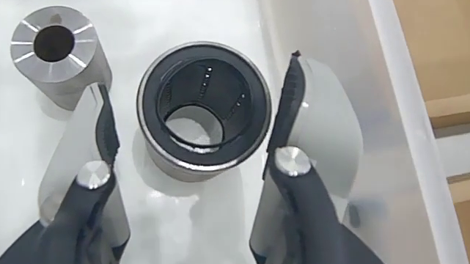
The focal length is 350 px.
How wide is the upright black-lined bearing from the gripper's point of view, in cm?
5.0 centimetres wide.

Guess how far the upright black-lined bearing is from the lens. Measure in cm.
It's about 18.9 centimetres away.

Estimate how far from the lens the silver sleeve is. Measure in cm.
15.4 centimetres.

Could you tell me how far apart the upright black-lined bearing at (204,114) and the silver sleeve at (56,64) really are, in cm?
It's about 7.8 centimetres.

